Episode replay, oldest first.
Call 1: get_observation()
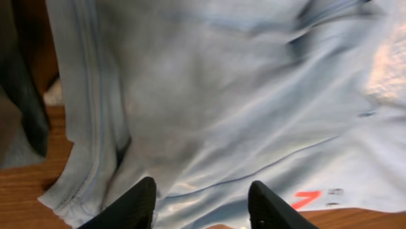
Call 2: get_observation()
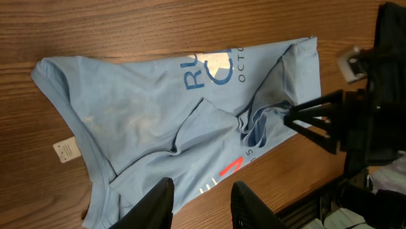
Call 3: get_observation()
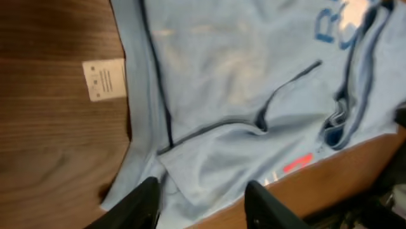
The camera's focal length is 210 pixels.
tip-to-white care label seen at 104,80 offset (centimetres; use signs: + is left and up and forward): [6.3, 3.4, 5.7]
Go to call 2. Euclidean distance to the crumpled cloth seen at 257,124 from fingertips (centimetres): 29.2
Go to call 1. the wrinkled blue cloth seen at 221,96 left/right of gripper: right
